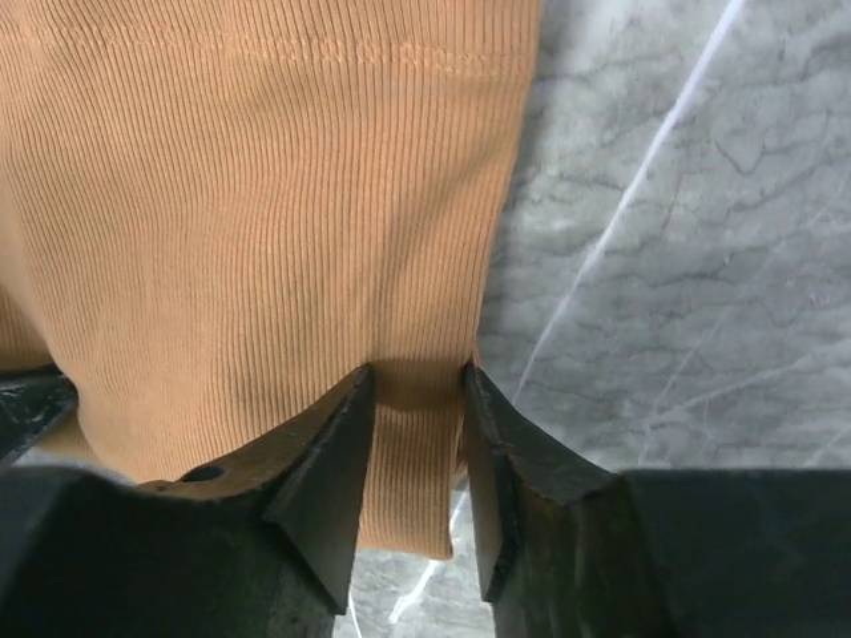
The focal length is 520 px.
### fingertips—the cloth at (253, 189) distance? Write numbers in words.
seven centimetres

